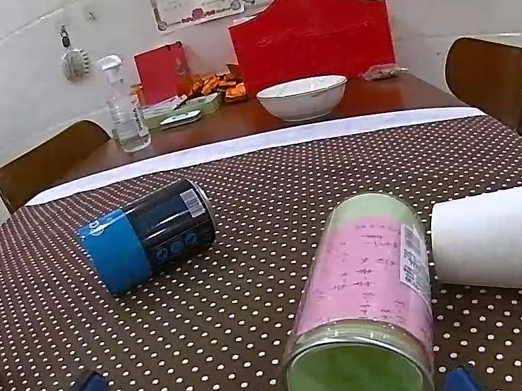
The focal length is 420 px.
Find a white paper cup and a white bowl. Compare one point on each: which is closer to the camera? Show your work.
White paper cup: at (506, 236), depth ≈ 21.5 cm
White bowl: at (307, 99), depth ≈ 68.5 cm
Comparison: 21.5 < 68.5
Answer: white paper cup
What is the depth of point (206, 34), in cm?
115.6
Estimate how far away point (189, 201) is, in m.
0.348
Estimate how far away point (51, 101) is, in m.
1.266
